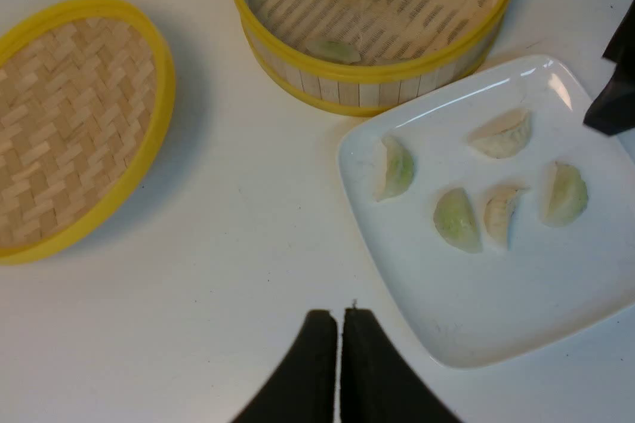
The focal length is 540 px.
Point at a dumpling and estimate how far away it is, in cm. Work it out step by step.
Position in the image: (459, 219)
Edge pixels: (445, 193), (465, 251)
Span in the image = sqrt((465 - 445)^2 + (251 - 193)^2) = 61 px
Physical span: about 5.2 cm
Distance from the camera = focal length * physical span / span in the image = 540 * 5.2 / 61 = 46.0 cm
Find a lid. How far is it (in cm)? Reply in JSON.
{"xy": [55, 131], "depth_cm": 50.5}
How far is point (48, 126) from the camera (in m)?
0.509
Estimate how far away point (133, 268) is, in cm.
47.8
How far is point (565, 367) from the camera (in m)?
0.427
